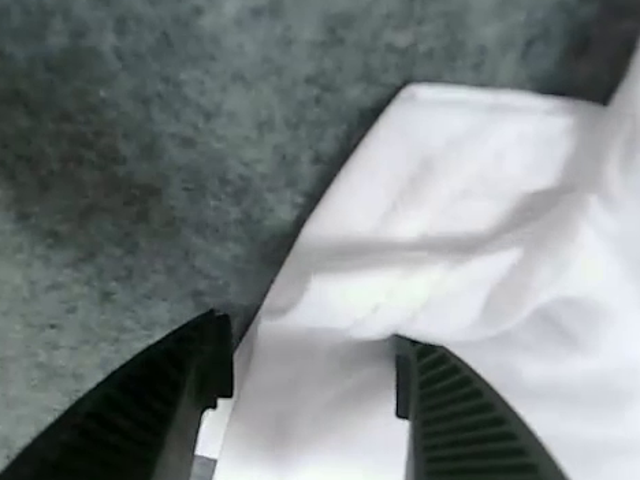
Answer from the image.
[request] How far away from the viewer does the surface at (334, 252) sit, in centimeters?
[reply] around 13 centimeters
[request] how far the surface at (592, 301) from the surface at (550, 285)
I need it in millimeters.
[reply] around 9 millimeters
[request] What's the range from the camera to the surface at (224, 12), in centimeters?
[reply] around 10 centimeters
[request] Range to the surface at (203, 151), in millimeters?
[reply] around 119 millimeters
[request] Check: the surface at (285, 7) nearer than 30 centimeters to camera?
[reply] yes
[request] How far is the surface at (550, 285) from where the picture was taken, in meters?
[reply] around 0.12 meters
